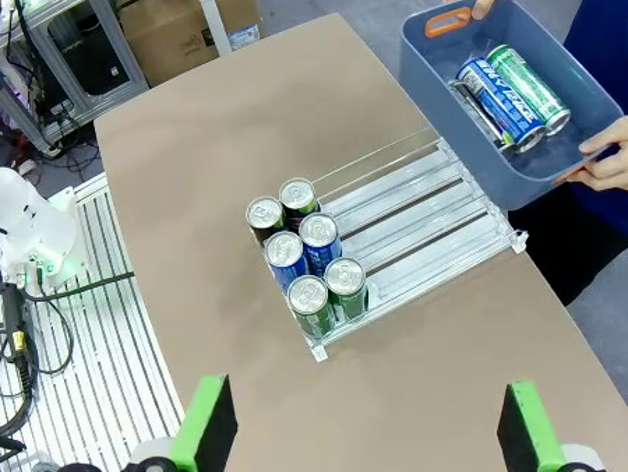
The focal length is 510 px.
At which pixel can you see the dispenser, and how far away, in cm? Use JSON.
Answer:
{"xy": [430, 218], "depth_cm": 80.6}

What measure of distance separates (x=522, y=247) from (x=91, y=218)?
0.90m

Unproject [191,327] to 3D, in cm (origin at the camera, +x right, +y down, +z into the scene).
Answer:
(-19.8, 14.5, 78.4)

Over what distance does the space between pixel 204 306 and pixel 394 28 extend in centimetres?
186.1

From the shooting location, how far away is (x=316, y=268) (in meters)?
0.72

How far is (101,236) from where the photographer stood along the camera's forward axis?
3.434 ft

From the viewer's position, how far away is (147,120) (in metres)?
0.99

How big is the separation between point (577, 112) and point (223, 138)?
62.8 cm

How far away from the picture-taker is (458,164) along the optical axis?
84.7 cm

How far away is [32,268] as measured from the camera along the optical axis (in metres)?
0.97

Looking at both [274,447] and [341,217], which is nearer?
[274,447]

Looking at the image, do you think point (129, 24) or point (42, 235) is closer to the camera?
point (42, 235)

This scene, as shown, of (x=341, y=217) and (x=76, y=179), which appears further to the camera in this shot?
(x=76, y=179)

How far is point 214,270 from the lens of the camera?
82.3 centimetres

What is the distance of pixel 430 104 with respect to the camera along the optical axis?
2.126 ft

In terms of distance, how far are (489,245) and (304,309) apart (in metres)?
0.34

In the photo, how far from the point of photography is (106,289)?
984 millimetres

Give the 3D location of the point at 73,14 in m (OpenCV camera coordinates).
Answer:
(-1.191, -1.073, 2.101)
